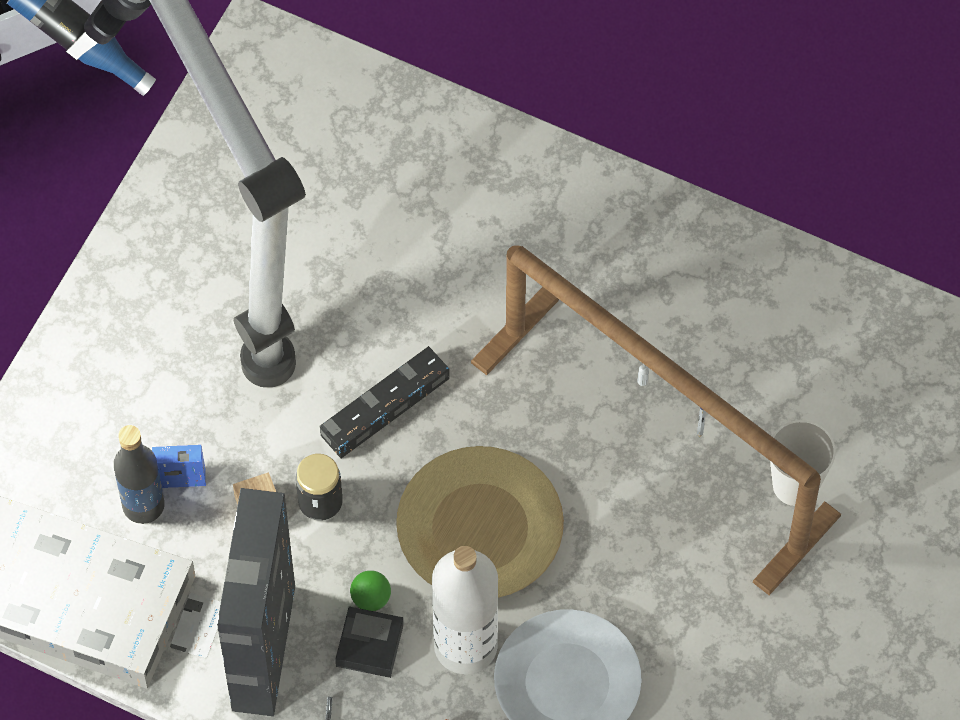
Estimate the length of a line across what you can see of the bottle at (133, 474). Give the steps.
Physical size: about 5.7 cm
Edges: (116, 478), (158, 470)
Apparent size = sqrt((158 - 116)^2 + (478 - 470)^2) = 43 px
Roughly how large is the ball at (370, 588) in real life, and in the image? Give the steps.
Physical size: about 5.5 cm
Edges: (370, 570), (370, 610)
Apparent size = 610 - 570 = 40 px
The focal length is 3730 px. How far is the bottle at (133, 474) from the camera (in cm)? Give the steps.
Depth = focal length * physical size / apparent size = 3730 * 5.7 / 43 = 494.4 cm
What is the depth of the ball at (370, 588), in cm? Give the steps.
Depth = focal length * physical size / apparent size = 3730 * 5.5 / 40 = 512.9 cm
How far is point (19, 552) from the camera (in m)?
5.162
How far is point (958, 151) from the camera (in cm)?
642.8
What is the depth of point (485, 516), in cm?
524.1
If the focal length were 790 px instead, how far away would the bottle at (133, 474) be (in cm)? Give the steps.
Depth = focal length * physical size / apparent size = 790 * 5.7 / 43 = 104.7 cm
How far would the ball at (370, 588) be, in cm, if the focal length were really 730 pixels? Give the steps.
Depth = focal length * physical size / apparent size = 730 * 5.5 / 40 = 100.4 cm
